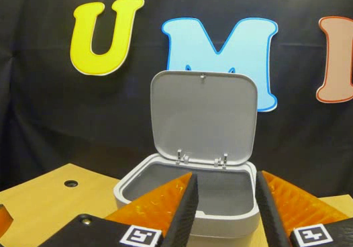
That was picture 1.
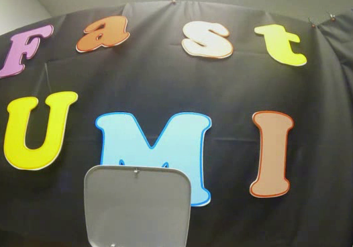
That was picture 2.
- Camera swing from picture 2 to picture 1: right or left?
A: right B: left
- B
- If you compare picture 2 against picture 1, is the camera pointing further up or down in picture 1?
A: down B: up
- A
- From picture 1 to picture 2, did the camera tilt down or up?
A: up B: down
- A
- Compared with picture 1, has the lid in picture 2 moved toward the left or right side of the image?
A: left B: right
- A
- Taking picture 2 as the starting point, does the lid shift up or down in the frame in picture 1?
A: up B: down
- A
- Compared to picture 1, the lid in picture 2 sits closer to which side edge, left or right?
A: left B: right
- A
